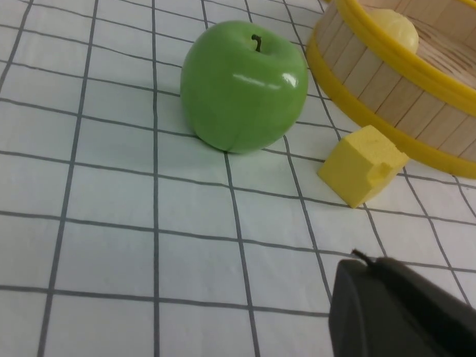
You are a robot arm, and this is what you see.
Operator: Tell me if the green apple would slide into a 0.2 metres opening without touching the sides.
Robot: Yep.
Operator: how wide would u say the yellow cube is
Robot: 0.048 metres.
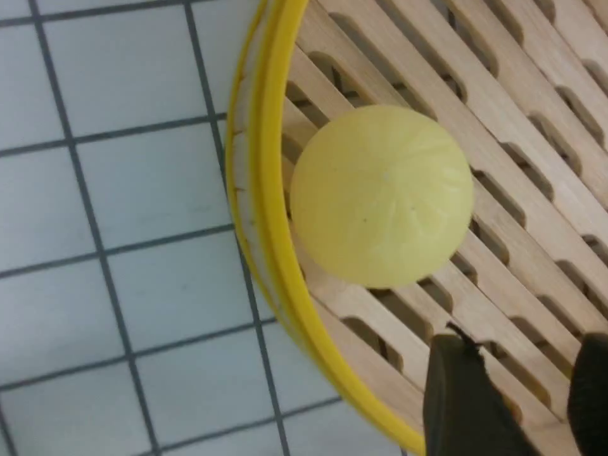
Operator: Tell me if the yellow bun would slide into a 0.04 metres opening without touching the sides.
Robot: Nope.
